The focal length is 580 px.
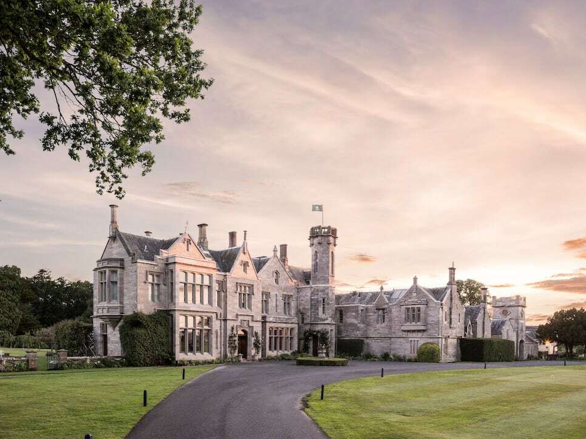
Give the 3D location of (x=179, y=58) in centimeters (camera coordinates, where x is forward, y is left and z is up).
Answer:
(1373, 268, 381)

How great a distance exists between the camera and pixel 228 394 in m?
22.5

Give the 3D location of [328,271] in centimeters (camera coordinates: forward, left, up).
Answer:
(5735, -357, -521)

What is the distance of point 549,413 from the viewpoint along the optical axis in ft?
65.0

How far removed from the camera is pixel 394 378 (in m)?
31.7

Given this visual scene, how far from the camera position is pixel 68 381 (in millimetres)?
26578

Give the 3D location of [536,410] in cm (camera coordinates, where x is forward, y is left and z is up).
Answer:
(2046, -878, -687)

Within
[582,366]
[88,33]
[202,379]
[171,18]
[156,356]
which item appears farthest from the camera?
[582,366]

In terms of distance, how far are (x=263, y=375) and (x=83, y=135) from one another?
66.6 feet

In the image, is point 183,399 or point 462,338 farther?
point 462,338

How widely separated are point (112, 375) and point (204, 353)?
48.8 feet

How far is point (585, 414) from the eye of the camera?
19602 mm

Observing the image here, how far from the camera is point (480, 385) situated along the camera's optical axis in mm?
28627

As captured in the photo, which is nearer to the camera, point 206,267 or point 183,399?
point 183,399

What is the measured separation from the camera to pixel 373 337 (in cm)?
6079

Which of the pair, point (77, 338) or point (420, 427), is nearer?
point (420, 427)

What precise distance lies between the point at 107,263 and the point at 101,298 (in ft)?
8.87

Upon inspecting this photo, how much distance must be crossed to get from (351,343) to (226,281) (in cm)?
1906

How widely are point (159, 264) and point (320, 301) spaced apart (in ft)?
64.2

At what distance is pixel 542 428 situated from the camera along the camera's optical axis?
663 inches

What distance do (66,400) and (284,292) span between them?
36809 millimetres

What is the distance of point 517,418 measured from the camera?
18.5m

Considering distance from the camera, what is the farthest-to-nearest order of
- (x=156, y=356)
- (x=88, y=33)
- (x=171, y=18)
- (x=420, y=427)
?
1. (x=156, y=356)
2. (x=420, y=427)
3. (x=171, y=18)
4. (x=88, y=33)
